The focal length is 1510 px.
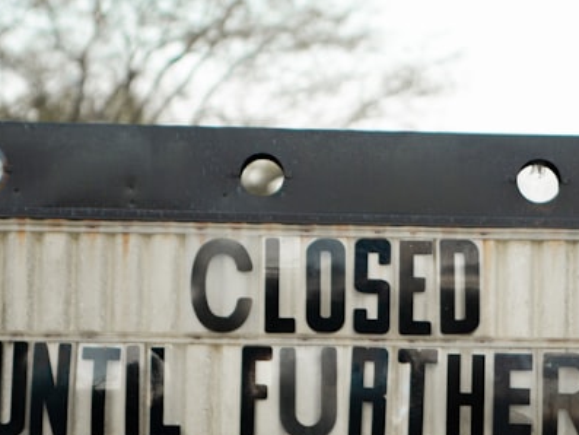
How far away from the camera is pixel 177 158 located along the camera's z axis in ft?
20.3

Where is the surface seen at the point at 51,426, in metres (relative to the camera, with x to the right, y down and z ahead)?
(-0.91, 0.81, 5.94)

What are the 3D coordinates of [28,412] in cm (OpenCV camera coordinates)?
(-101, 76, 596)

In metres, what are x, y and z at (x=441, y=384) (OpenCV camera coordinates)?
(0.58, 0.65, 5.79)

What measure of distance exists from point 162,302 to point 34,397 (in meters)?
0.62

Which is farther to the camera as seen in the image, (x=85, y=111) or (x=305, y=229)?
(x=85, y=111)

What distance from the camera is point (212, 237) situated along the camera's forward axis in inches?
233

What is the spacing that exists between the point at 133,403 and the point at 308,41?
24437 millimetres

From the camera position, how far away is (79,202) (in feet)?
20.5

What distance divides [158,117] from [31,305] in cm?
2299

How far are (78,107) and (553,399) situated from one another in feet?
75.8

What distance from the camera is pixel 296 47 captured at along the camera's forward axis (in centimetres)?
2990

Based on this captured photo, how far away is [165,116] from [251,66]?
6.57ft

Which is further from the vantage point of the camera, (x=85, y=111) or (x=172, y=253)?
(x=85, y=111)

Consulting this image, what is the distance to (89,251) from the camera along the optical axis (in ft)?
19.6

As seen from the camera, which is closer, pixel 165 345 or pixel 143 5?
pixel 165 345

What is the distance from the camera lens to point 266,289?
5890 millimetres

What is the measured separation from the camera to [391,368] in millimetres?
5824

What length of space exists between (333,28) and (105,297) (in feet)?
80.6

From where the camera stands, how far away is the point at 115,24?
28862 millimetres

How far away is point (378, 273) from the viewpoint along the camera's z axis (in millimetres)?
5839
